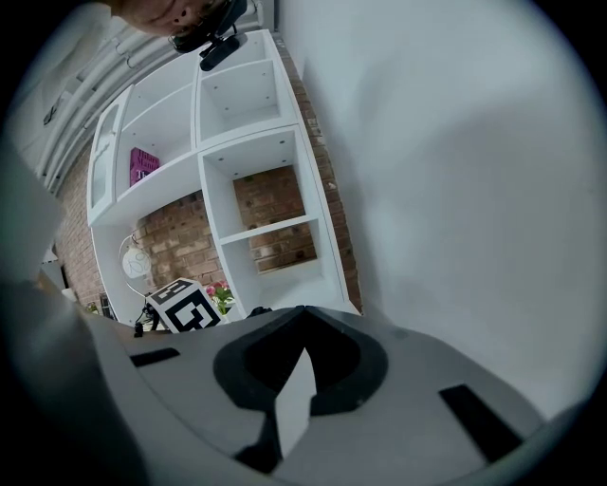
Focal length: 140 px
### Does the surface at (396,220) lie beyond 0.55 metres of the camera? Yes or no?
no

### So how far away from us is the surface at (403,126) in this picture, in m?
0.228 metres

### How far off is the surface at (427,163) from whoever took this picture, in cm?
21.1 centimetres

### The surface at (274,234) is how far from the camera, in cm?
67.2 centimetres

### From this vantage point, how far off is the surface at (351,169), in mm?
508 millimetres

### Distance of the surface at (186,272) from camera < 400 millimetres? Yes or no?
no

